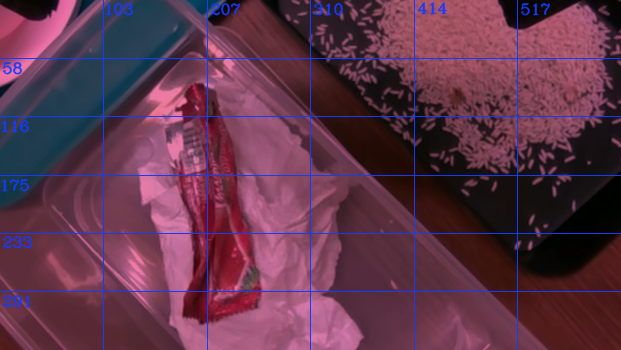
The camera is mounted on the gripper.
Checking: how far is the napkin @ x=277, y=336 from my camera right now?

11.5 inches

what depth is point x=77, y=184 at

12.8 inches

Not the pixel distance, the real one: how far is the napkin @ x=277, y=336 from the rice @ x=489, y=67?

8.8 inches

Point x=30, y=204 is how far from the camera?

12.6 inches

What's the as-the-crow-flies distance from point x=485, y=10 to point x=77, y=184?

12.2 inches

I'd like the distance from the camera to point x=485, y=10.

12.4 inches

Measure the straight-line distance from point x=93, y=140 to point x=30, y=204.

2.6 inches

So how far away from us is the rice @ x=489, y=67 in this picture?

12.4 inches

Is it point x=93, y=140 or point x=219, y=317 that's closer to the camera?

point x=219, y=317

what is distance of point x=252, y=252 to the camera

10.8 inches

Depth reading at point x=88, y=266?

12.6 inches

